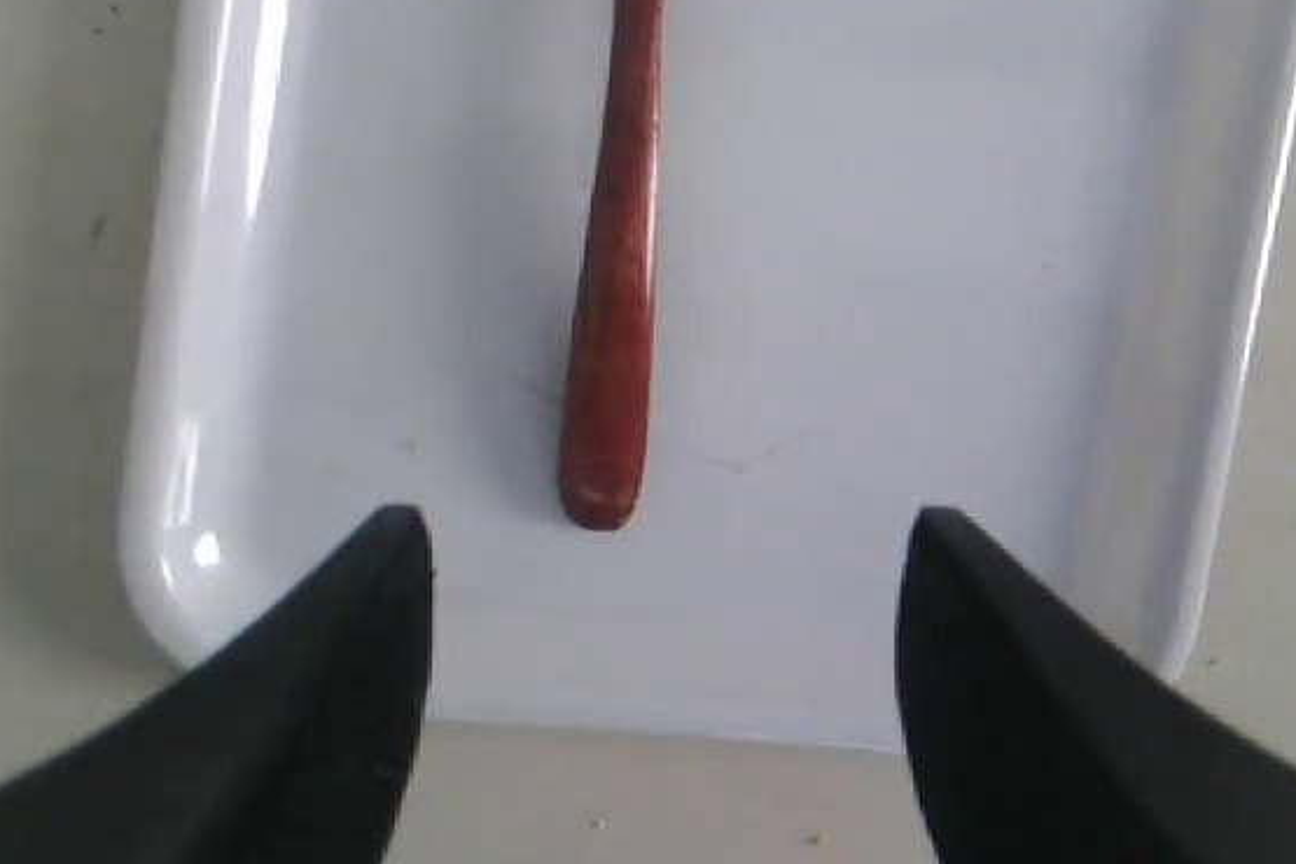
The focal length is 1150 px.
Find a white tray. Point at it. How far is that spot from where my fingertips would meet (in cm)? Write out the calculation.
Where the fingertips would meet: at (675, 599), depth ≈ 12.0 cm
White tray: at (991, 26), depth ≈ 21.9 cm
Forward = object depth - fingertip depth = 21.9 - 12.0 = 9.9 cm
Right of the fingertips ≈ 5.9 cm
Down from the fingertips ≈ -8.3 cm
Straight-line distance = √(forward² + right² + down²) = √(9.9² + 5.9² + (-8.3)²) = 14.2 cm
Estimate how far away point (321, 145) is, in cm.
20.2
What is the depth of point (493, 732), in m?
0.22
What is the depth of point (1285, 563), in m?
0.24
